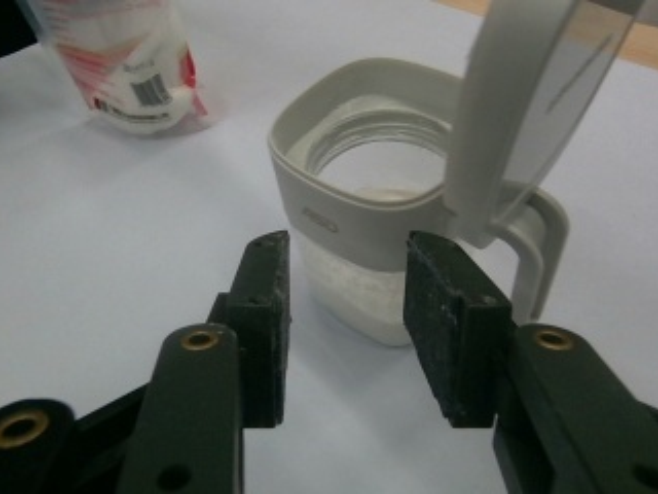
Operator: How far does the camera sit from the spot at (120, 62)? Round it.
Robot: 11 inches
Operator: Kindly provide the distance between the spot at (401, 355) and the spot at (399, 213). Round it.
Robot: 4 inches
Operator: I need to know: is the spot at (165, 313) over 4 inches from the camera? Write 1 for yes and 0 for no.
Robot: 1
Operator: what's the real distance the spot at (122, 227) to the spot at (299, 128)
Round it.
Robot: 7 inches
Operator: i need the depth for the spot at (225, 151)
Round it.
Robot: 13 inches
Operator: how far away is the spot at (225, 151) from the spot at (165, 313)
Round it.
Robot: 5 inches
